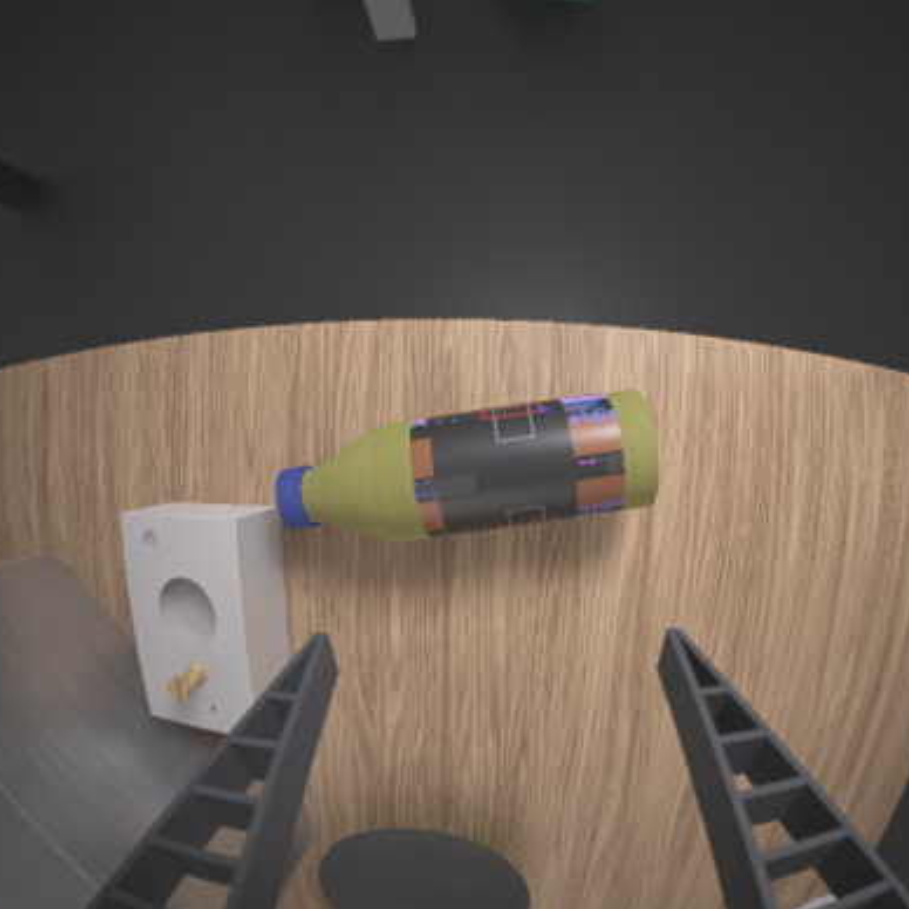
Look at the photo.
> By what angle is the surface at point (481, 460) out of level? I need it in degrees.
11°.
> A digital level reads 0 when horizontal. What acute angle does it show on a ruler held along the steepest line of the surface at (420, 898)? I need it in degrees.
1°.
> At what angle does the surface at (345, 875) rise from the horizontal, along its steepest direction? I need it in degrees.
32°.
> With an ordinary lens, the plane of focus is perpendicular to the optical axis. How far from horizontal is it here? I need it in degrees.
6°.
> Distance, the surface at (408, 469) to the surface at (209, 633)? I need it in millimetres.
146 mm.
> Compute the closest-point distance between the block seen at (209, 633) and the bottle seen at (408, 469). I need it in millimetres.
19 mm.
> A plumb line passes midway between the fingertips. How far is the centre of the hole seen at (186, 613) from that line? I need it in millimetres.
159 mm.
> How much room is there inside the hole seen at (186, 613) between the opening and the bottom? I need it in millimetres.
14 mm.
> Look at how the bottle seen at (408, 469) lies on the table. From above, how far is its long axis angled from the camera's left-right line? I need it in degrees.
8°.
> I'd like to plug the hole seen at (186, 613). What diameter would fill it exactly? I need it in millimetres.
38 mm.
